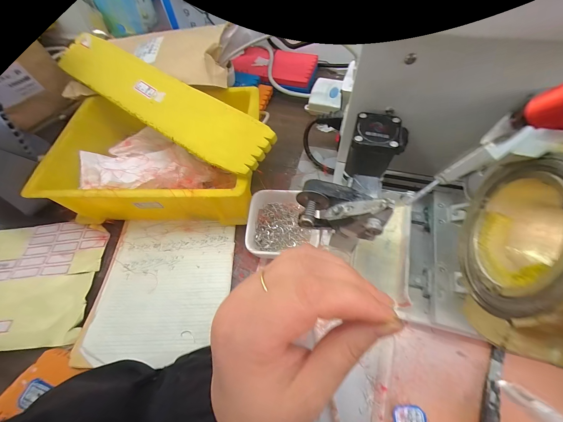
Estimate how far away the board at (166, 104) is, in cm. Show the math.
Edges: (63, 52), (264, 157)
True size ≈ 27.4 cm
Size in pixels = √((264 − 63)² + (157 − 52)²) = 227 px
Focal length ≈ 240 px
Distance = focal length × true size / size in pixels = 240 × 27.4 / 227 = 29.0 cm
